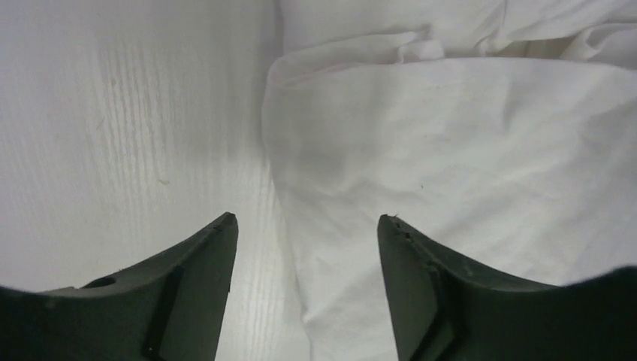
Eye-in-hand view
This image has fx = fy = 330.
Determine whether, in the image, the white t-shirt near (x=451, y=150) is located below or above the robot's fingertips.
In the image, the white t-shirt near (x=451, y=150) is above the robot's fingertips.
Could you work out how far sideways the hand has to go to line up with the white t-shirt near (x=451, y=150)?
It comes to 8.3cm to the right.
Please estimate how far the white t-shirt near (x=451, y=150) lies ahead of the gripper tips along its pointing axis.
5.7cm or so.
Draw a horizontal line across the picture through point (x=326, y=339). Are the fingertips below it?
No.
